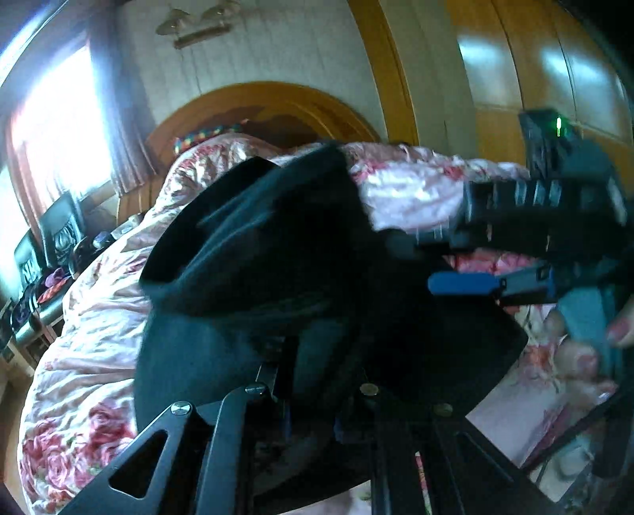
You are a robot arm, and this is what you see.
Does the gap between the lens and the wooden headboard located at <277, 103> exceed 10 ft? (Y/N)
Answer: N
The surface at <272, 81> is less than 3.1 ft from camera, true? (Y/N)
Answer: N
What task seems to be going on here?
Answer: A gripper seems to be handling a piece of dark cloth over a bed, perhaps to fold or move it.
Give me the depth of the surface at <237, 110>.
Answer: 5 ft
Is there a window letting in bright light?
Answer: Yes, a bright window is on the left side of the room.
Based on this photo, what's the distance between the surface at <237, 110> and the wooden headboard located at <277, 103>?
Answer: 1 ft
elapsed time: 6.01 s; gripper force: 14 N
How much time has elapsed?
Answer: 6.01 s
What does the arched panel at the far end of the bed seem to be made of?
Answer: It seems to be made of wood.
